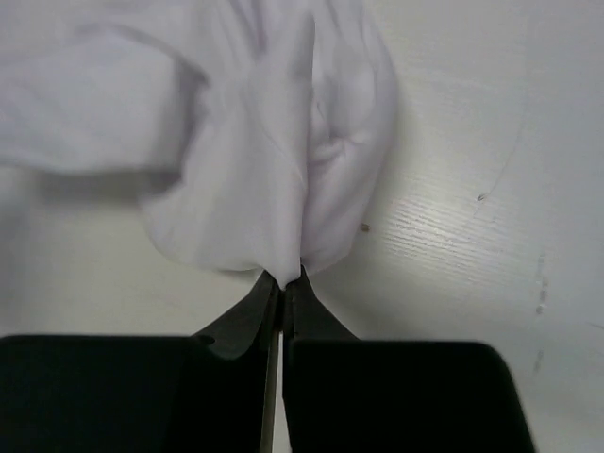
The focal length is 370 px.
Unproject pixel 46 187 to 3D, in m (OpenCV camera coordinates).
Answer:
(-0.228, -0.040, 0.326)

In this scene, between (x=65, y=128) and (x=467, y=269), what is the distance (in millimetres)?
264

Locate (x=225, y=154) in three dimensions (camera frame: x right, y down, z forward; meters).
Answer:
(-0.043, -0.043, 0.206)

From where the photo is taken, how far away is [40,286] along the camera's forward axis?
0.318 m

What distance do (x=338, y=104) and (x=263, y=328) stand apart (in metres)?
0.169

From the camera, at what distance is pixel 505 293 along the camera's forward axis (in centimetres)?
22.1

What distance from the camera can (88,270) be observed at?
305 mm

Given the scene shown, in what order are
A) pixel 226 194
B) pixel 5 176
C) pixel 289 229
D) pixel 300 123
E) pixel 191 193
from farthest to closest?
pixel 5 176 > pixel 191 193 > pixel 226 194 > pixel 300 123 > pixel 289 229

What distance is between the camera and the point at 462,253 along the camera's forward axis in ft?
0.752

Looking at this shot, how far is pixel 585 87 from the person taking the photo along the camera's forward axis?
21.9cm

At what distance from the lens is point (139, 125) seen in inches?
8.83

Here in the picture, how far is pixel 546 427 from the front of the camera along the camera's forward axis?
209 mm

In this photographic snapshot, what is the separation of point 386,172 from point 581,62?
0.430 ft

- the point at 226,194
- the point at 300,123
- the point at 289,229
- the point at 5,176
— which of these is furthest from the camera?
the point at 5,176

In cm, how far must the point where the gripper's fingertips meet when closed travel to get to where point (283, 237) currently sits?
1.8

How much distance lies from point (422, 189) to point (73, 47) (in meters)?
0.243

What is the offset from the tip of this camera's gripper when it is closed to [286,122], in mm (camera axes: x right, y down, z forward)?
(-1, -69, 26)

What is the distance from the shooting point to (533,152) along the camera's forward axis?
0.732 ft

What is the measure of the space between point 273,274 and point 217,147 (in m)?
0.113

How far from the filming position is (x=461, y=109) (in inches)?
9.32

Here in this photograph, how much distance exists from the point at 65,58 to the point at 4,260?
20.8cm

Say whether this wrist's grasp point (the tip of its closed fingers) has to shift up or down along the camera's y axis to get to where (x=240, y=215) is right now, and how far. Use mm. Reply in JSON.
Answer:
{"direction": "up", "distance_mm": 25}

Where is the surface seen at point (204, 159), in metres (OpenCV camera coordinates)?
(-0.059, -0.044, 0.222)

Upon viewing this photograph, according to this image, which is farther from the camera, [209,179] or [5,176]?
[5,176]

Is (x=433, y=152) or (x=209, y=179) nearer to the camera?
(x=209, y=179)

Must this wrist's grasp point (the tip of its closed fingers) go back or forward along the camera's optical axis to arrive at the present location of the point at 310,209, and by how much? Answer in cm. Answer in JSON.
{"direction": "forward", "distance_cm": 3.1}

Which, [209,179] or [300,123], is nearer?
[300,123]
